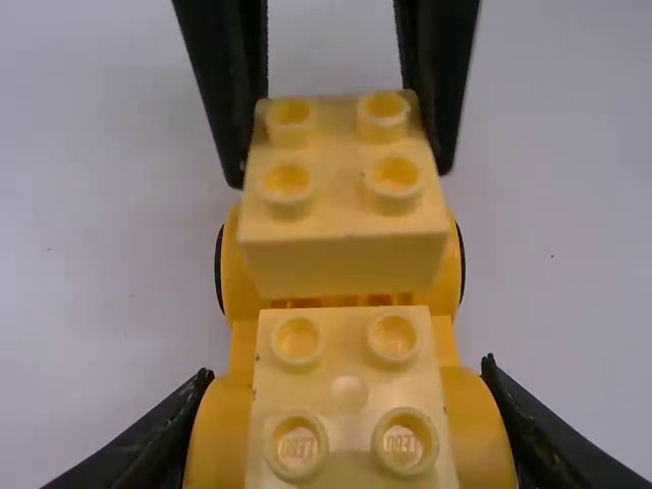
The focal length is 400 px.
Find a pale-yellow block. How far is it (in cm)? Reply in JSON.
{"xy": [349, 415], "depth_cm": 6.8}
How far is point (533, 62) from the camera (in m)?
0.192
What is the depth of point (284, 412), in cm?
6.5
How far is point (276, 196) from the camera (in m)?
0.071
